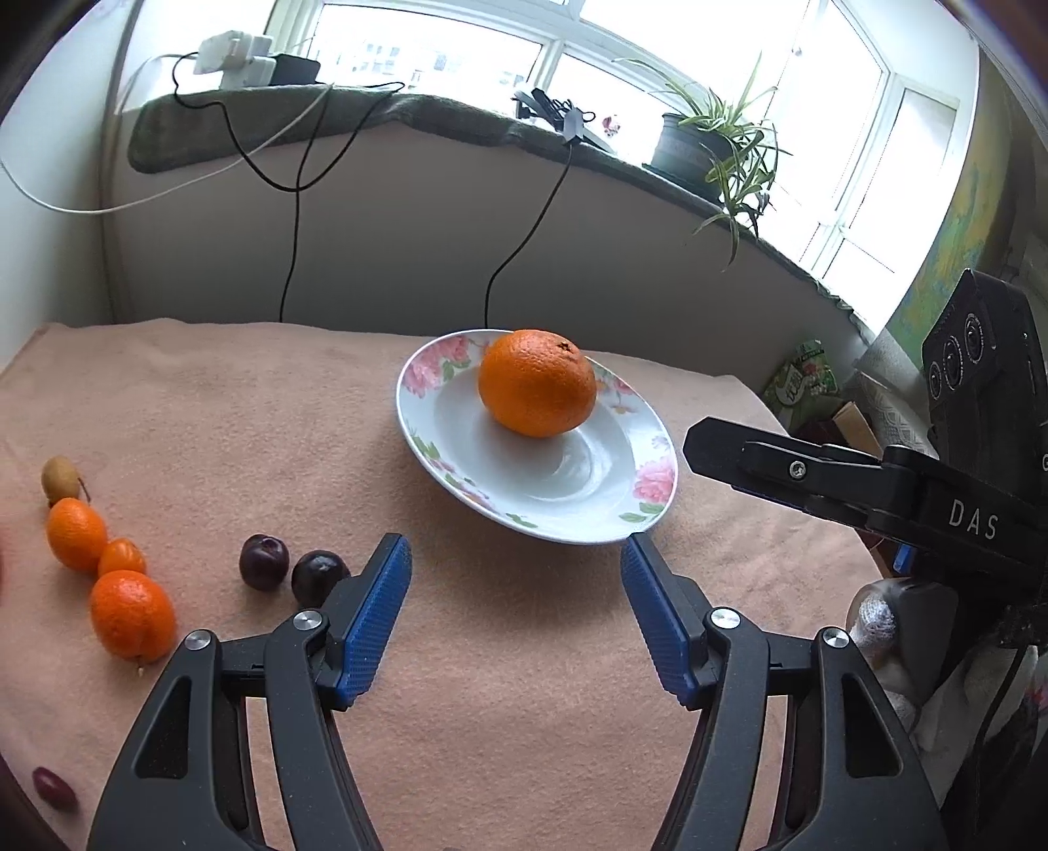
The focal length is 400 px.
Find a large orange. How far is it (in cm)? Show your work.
Pixel: (536, 382)
Opposite edges: (480, 364), (595, 403)
Span in pixels = √((595 - 480)² + (403 - 364)²) = 121 px
Physical span ≈ 7.4 cm
Distance = focal length × physical span / span in pixels = 400 × 7.4 / 121 = 24.5 cm
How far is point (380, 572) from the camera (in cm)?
9.4
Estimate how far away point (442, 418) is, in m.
0.23
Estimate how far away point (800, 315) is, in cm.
64.9
